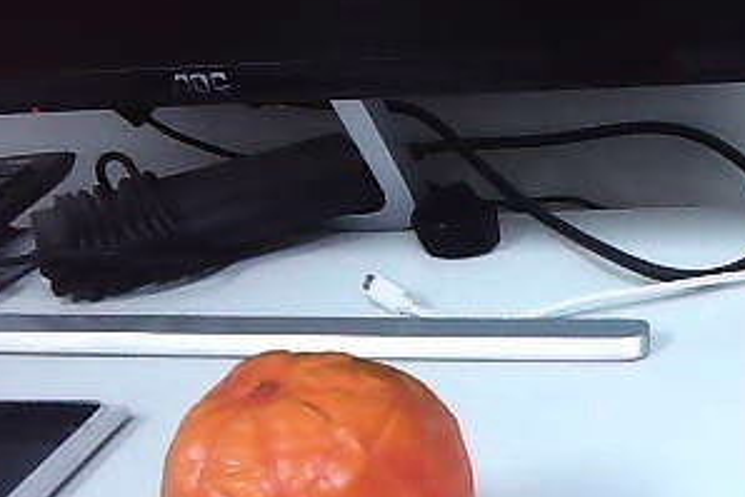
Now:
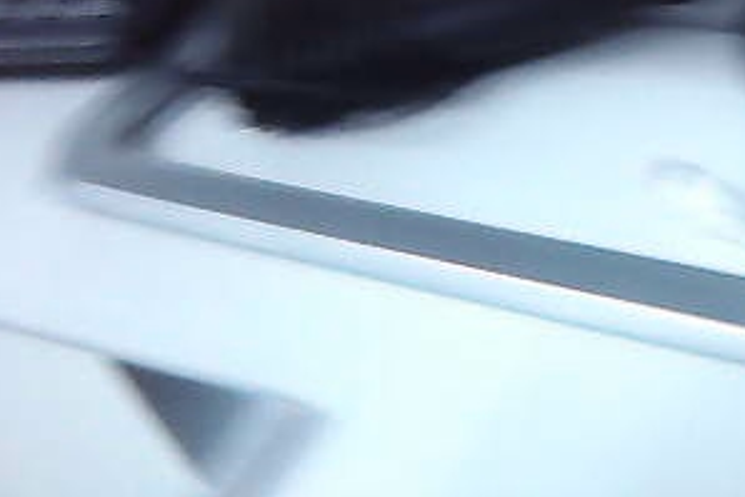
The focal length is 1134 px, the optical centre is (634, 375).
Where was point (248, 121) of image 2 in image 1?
[61, 297]
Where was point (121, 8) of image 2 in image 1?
out of view
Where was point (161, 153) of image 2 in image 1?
[1, 312]
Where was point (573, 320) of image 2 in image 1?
hidden
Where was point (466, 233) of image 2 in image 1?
[235, 324]
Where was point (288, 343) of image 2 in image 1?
[117, 389]
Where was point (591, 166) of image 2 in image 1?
[314, 291]
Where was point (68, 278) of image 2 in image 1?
out of view
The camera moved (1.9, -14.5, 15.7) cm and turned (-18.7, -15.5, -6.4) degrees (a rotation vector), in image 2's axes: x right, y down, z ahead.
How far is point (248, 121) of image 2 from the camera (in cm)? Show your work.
Same point in image 1: (61, 297)
Lens distortion: small
With the camera's turn undone = (61, 297) rotated by (18.7, 15.5, 6.4) degrees = (410, -121)
Disparity in y = -121 − 121 = -242 px
Pixels from centre = -121 − 375 = -496 px
Depth = (focal length × move down − pixels from centre × move ahead) / disparity = (1134 × (-14.5) − (-496) × 15.7) / (-242) = (-16443 − (-7787.2)) / (-242) = -8655.8 / (-242) = 35.8 cm
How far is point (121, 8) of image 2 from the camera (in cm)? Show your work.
Same point in image 1: out of view, so can't triangulate
Depth ≈ 37.4 cm
